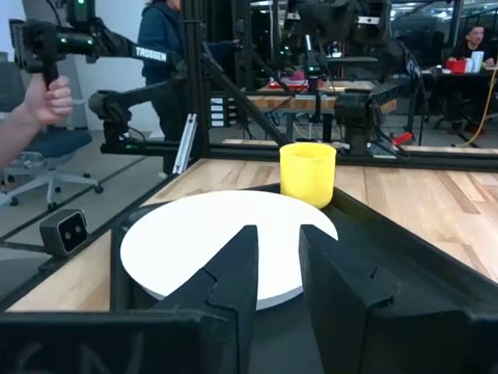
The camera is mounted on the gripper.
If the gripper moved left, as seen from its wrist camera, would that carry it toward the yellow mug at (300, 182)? no
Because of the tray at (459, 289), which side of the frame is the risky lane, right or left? right
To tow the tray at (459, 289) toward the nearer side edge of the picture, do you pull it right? yes
